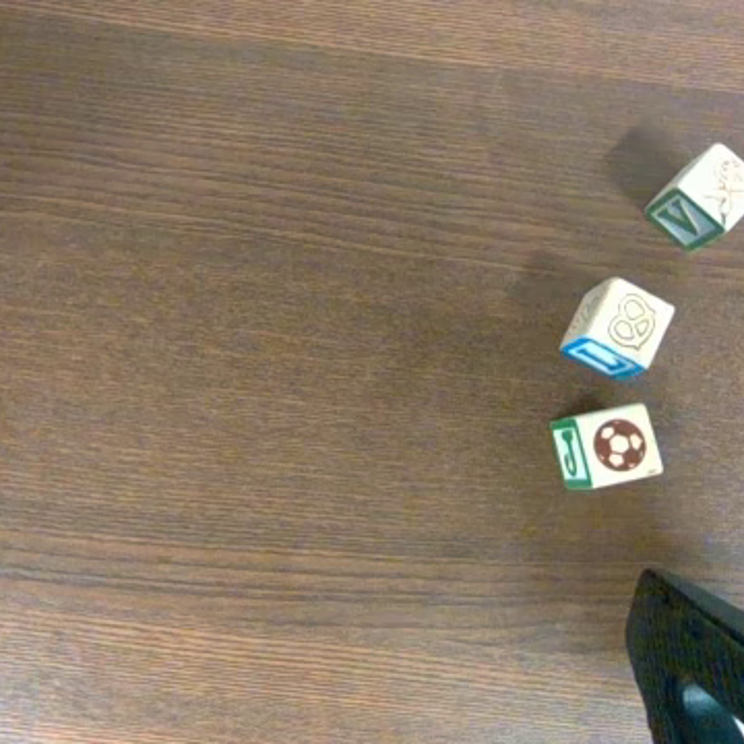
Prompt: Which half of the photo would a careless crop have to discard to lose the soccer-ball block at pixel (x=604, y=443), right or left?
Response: right

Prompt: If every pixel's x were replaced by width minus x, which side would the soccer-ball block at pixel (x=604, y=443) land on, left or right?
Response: left

